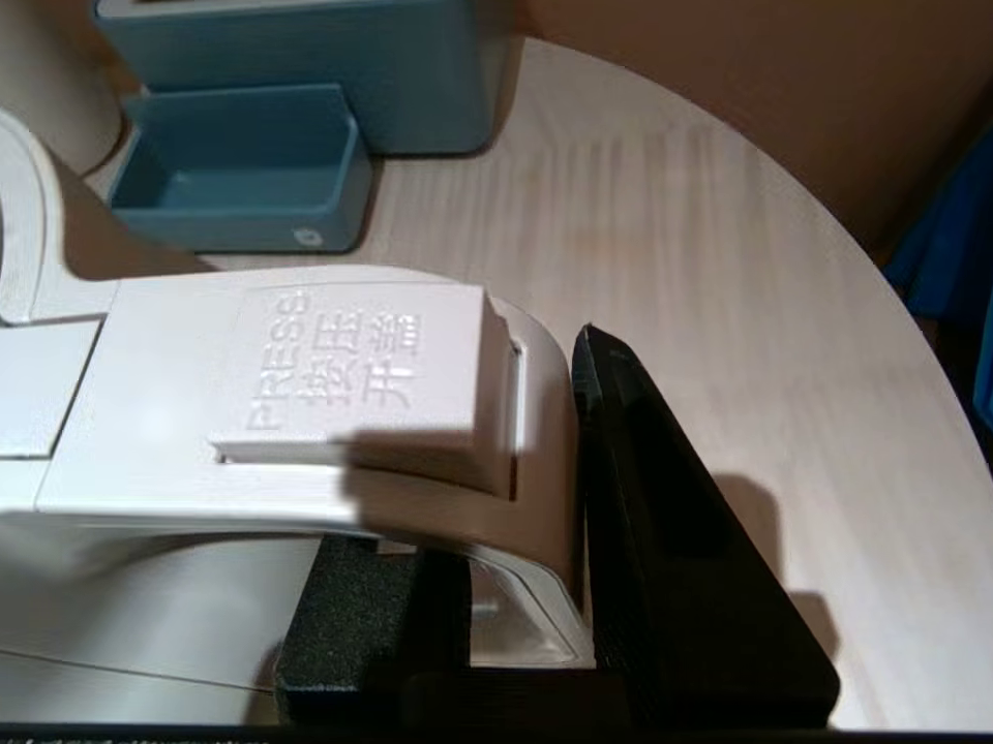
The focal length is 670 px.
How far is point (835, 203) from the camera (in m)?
0.597
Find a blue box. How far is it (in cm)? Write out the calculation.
Location: (245, 177)
Endpoints: (123, 167), (371, 167)
Size in pixels = 371 − 123 = 248 px
Physical size ≈ 12.2 cm
Distance = focal length × physical size / size in pixels = 670 × 12.2 / 248 = 33.0 cm
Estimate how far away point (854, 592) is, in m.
0.215
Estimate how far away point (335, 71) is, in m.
0.285
